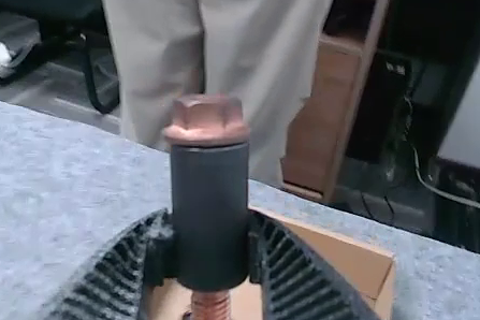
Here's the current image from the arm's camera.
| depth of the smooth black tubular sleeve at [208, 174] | 0.115 m. |
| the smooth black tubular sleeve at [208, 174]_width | 0.019 m. |
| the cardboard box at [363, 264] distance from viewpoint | 0.342 m. |
